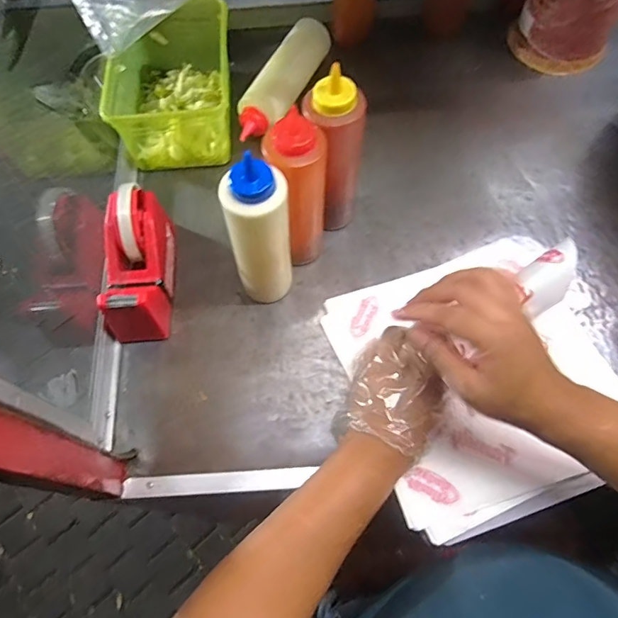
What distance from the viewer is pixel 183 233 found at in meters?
0.606

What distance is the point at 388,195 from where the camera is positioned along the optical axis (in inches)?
24.53

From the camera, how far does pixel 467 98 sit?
0.690 meters

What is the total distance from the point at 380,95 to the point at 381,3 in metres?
0.170

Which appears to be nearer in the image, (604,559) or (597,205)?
(597,205)

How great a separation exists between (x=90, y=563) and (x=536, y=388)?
1435 mm

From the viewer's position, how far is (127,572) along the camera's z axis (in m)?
1.356

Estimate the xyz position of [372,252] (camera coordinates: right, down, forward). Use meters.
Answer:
(0.076, -0.068, 0.587)

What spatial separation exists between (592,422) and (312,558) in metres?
0.238

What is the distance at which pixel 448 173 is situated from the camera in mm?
640

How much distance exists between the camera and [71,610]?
4.323 ft

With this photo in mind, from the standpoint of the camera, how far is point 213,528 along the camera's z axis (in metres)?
1.441

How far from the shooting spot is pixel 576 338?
0.539m

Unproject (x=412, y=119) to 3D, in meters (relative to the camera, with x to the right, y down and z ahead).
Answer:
(0.141, -0.260, 0.666)

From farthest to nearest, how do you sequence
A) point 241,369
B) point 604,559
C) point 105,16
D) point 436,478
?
1. point 604,559
2. point 241,369
3. point 436,478
4. point 105,16

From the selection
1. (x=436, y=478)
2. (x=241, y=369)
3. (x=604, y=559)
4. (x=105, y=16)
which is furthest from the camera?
(x=604, y=559)

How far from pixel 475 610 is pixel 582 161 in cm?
57.2

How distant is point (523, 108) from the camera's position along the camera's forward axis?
0.686m

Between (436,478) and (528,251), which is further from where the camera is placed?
(528,251)

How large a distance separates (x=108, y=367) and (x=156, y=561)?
1.111m

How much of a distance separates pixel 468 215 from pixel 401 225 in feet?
0.291

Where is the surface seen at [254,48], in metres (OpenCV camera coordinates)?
(-0.088, -0.415, 0.765)

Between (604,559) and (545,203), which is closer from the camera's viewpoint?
(545,203)
